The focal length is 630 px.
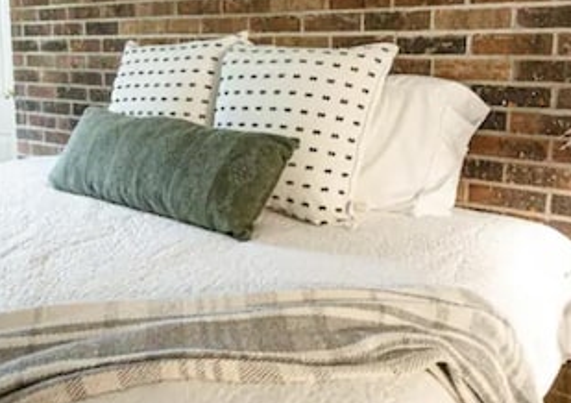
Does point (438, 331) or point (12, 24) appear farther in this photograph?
point (12, 24)

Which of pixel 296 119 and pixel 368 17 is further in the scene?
pixel 368 17

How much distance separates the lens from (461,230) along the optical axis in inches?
63.1

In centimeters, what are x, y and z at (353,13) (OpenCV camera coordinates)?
(21, -61, 202)

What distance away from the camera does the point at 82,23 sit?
2654 millimetres

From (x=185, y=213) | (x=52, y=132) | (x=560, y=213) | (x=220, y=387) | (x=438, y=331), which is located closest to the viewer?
(x=220, y=387)

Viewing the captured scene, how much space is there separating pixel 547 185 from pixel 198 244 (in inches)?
40.1

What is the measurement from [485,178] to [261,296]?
1.08 meters

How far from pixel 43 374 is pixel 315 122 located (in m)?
1.04

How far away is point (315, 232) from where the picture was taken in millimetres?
1563

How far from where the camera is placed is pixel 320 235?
1532mm

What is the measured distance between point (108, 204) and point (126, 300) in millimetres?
695

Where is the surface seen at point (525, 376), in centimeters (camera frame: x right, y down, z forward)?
(39, 28, 116)

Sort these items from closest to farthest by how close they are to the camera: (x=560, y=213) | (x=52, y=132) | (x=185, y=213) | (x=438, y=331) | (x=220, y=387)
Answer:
(x=220, y=387) → (x=438, y=331) → (x=185, y=213) → (x=560, y=213) → (x=52, y=132)

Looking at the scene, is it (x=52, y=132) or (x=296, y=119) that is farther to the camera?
(x=52, y=132)

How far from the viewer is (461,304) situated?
114 cm

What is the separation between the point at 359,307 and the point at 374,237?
50 cm

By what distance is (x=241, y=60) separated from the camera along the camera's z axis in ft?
6.03

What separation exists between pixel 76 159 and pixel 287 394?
1.21 m

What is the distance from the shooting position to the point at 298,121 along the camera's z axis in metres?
1.67

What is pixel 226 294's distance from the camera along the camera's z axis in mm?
1107

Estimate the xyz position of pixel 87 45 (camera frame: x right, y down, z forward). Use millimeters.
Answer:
(-886, -700, 2662)

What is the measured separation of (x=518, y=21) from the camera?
180 cm
